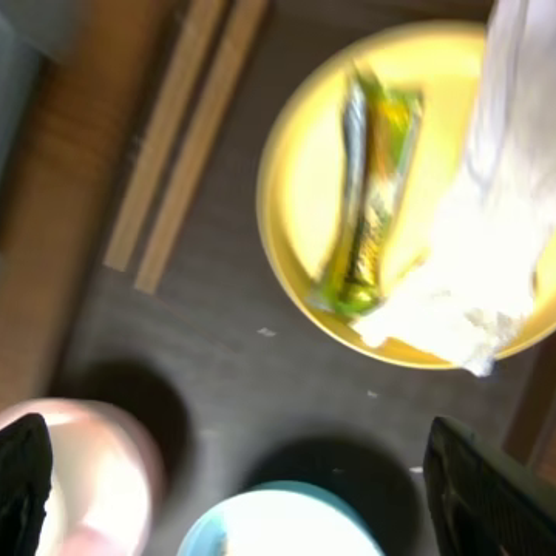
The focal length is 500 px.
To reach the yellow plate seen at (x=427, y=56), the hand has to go right.
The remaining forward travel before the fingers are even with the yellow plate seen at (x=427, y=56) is 9.1 inches.
